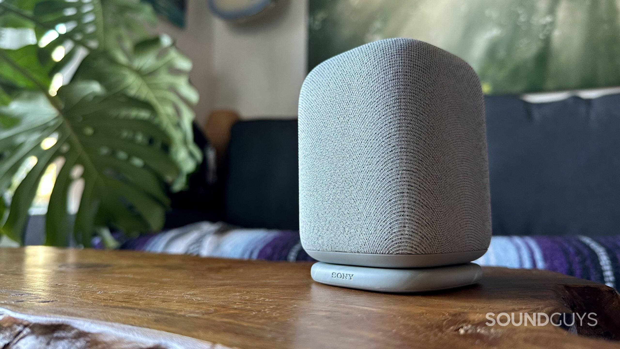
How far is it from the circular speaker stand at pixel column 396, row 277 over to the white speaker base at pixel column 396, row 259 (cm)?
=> 0.9 centimetres
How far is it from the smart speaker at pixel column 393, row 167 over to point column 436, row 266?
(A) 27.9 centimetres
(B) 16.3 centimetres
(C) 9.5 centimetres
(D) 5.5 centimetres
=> (D) 5.5 centimetres
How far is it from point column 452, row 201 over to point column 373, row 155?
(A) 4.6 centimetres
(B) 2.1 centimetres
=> (A) 4.6 centimetres
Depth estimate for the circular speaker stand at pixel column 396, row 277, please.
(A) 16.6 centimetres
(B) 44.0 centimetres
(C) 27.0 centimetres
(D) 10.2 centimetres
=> (C) 27.0 centimetres
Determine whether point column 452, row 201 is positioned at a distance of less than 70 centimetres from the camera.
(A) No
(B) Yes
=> (B) Yes
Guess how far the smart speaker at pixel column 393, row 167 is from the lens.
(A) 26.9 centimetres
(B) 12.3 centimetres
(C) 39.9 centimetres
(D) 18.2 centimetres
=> (A) 26.9 centimetres
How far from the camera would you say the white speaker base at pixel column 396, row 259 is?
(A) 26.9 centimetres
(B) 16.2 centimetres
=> (A) 26.9 centimetres
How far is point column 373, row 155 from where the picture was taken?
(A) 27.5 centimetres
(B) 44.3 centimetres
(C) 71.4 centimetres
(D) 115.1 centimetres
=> (A) 27.5 centimetres
